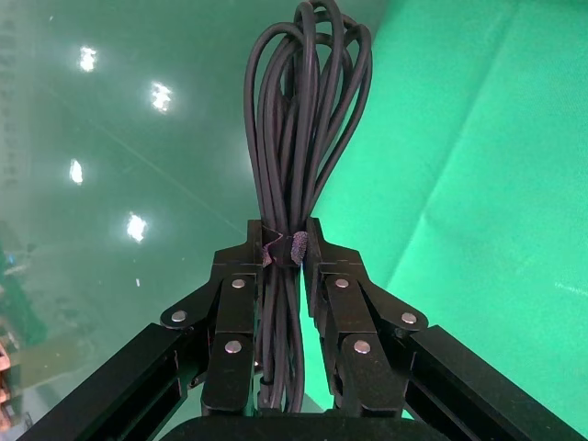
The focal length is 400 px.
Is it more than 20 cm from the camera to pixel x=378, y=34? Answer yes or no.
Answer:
yes
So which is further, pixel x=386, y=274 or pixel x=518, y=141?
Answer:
pixel x=386, y=274
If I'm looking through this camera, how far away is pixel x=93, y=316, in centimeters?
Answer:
82.0
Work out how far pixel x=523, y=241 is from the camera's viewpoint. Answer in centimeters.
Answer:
35.0
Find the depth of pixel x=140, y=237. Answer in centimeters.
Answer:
66.6
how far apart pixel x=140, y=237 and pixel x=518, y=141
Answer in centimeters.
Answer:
56.1
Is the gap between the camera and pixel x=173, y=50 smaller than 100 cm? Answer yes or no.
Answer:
yes
